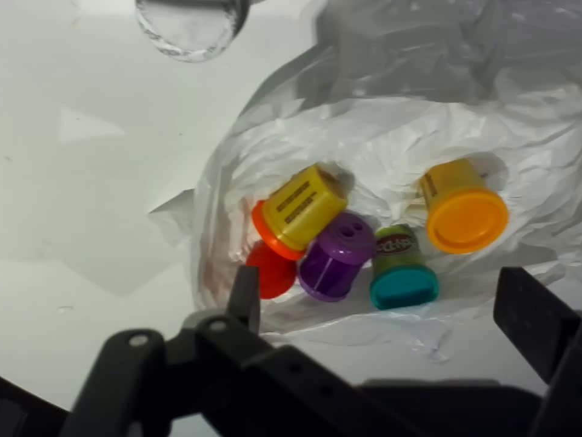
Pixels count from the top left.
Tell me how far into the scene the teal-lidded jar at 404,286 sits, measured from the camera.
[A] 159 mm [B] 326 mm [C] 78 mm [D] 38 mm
[B]
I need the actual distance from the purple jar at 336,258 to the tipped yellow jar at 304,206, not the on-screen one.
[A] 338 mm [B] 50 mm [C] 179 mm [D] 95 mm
[B]
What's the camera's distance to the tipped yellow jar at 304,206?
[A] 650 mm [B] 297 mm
[B]
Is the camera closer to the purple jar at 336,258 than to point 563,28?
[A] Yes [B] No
[B]
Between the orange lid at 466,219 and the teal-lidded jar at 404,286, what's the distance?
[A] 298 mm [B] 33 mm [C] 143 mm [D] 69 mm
[D]
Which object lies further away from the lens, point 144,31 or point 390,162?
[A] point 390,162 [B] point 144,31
[A]
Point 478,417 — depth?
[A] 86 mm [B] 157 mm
[A]
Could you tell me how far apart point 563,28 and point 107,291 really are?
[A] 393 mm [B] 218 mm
[A]
